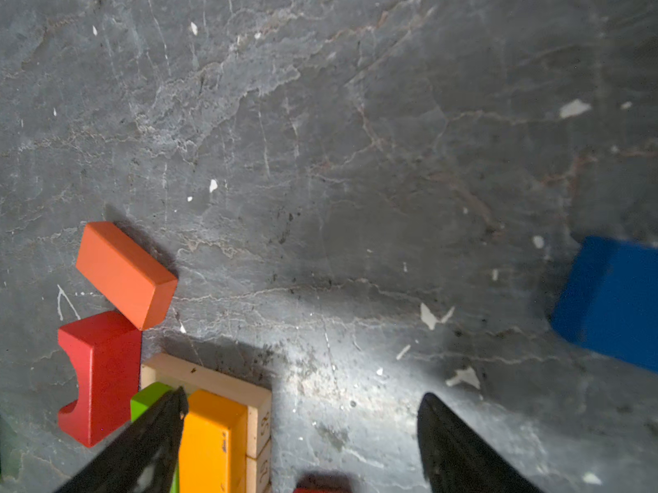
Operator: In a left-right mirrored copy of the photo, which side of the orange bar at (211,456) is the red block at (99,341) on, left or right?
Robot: right
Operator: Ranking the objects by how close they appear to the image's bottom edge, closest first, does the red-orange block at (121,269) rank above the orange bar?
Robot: no
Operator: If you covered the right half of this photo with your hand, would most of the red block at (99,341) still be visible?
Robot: yes
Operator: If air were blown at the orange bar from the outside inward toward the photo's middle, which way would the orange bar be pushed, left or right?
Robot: right
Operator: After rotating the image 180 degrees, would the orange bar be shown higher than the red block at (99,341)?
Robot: yes
